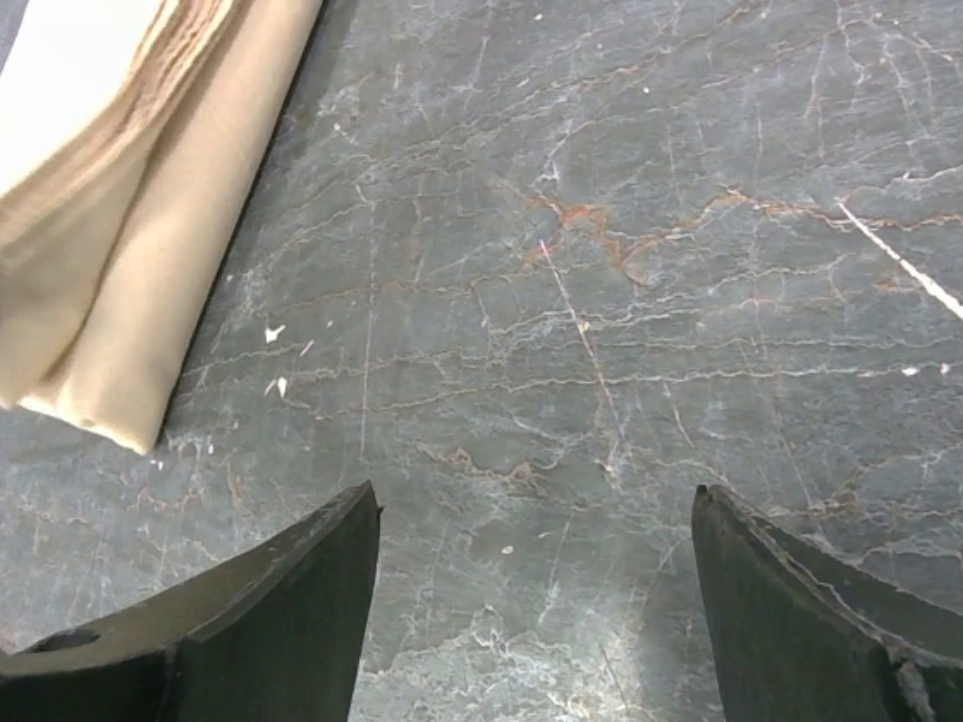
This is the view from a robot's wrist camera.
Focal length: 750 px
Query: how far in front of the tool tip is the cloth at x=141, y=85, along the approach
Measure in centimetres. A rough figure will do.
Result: about 20 centimeters
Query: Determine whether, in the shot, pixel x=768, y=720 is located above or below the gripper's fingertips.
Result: below
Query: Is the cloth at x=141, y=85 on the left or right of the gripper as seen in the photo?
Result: left
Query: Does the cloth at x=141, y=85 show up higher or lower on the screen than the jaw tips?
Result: higher
